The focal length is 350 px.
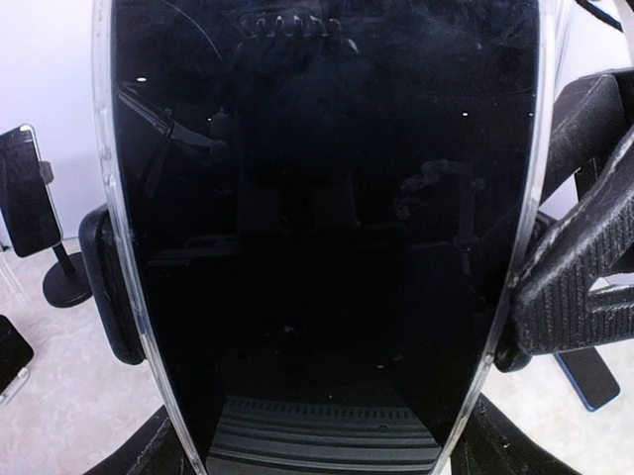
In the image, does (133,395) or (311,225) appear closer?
(311,225)

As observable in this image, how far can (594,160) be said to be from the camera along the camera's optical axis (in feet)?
0.251

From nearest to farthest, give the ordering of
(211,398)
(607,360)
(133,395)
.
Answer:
1. (211,398)
2. (133,395)
3. (607,360)

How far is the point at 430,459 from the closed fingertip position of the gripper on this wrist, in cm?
3.5

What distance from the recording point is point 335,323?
0.060 m

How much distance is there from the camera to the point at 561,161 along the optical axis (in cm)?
7.6

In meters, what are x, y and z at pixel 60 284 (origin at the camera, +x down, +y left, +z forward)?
(0.070, 0.384, 0.423)

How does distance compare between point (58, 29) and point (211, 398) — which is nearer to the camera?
point (211, 398)

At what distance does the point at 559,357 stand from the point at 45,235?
2.121ft

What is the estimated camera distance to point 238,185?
0.050m

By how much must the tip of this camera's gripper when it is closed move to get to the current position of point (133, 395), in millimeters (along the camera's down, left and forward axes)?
(123, 205, 227)

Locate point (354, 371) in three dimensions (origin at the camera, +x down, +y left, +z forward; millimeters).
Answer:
(26, -7, 64)

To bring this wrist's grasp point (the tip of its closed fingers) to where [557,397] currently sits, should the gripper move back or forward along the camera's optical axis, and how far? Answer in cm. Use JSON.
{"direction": "forward", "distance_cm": 22.6}

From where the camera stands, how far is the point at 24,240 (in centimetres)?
30.5

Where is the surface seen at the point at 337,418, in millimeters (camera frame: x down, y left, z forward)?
(39, -4, 69)

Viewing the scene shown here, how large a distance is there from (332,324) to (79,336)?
45.9 centimetres

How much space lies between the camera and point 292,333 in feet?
0.202

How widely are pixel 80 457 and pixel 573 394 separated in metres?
0.562

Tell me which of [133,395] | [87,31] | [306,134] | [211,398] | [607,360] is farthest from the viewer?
[87,31]

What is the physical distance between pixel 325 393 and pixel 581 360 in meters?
0.462

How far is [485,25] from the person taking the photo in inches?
1.53

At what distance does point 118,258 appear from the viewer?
5.6 cm

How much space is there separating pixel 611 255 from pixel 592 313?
0.011m

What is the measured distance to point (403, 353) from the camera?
2.44 inches

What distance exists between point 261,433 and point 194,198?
56 millimetres

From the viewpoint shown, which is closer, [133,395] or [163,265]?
[163,265]

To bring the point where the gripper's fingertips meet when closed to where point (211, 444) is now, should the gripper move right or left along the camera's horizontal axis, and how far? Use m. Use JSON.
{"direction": "left", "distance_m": 0.028}
